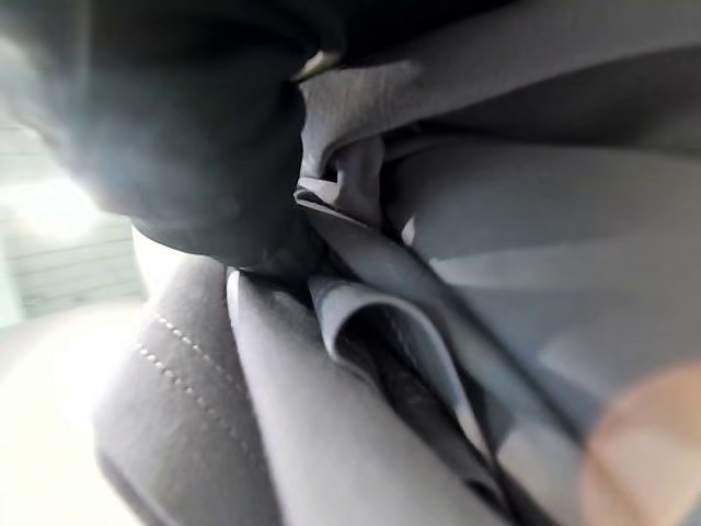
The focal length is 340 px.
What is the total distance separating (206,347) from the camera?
73 mm

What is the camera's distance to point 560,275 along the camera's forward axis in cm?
6.1

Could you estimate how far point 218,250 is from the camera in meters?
0.072

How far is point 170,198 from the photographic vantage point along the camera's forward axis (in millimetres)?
61

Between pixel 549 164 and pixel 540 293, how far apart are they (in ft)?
0.089

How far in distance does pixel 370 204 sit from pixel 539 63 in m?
0.045

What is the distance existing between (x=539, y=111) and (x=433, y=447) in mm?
67

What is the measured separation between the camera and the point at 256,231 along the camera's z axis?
0.230 feet

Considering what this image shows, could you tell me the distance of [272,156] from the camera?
0.060 meters

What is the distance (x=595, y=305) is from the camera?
0.189 ft

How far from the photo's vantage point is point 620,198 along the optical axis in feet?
0.199

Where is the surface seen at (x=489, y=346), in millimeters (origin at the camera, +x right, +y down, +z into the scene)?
(29, 13, 64)

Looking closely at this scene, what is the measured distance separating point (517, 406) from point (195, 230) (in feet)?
0.219

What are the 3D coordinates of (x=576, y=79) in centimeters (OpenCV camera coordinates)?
(4.3, -3.6, 6.1)

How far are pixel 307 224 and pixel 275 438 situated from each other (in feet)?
0.166

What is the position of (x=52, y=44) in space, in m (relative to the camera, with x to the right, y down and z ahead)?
(-0.033, -0.027, 0.039)

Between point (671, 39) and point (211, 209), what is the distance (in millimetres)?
80

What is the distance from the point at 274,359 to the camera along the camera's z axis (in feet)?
0.212
